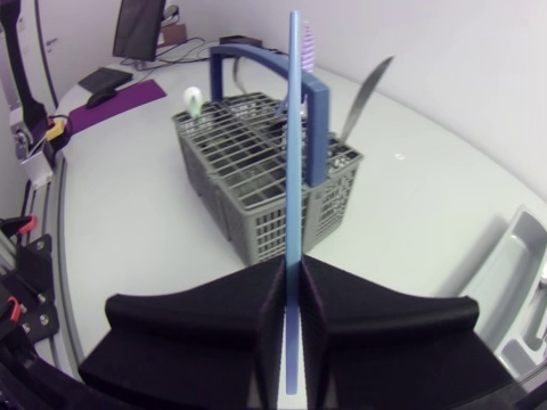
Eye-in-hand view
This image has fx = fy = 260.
(1) Give me the depth of pixel (105, 157). (Unit: cm)
Solution: 48.9
(2) How much farther than pixel (506, 204) is pixel (122, 89) from the camera? (Unit: cm)
Solution: 32.7
(3) Guess how far pixel (389, 190) is from the lens. (Unit: cm)
Solution: 41.9
(4) Less than 200 cm from the camera: is that where pixel (190, 70) is? Write 1 for yes and 0 for no.
Solution: 1
(5) Is it pixel (178, 247) or pixel (370, 131) that's farther from the camera?
Solution: pixel (370, 131)
(6) Calculate the distance from pixel (389, 190) to pixel (178, 247). (Unit: cm)
Solution: 35.4
(7) Please compute the straight-line distance between pixel (370, 131) and pixel (506, 204). (Unit: cm)
Solution: 36.1
